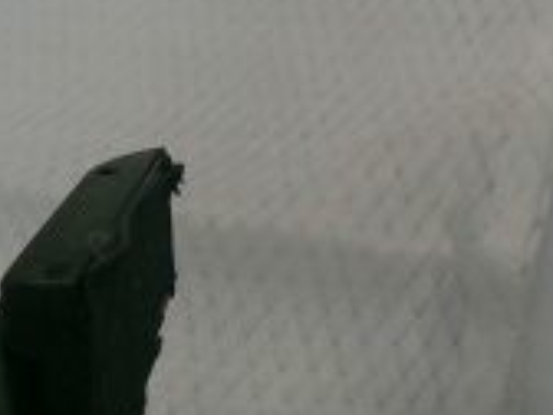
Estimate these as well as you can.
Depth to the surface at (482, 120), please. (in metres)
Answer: I'd say 0.192 metres.
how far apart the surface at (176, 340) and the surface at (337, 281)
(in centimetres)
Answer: Around 4.2 centimetres.
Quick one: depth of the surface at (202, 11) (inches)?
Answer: Roughly 8.6 inches from the viewpoint.
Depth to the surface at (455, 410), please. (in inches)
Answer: I'd estimate 6.4 inches.
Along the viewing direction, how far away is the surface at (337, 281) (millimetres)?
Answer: Maybe 181 millimetres.
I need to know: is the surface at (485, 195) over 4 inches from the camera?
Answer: yes
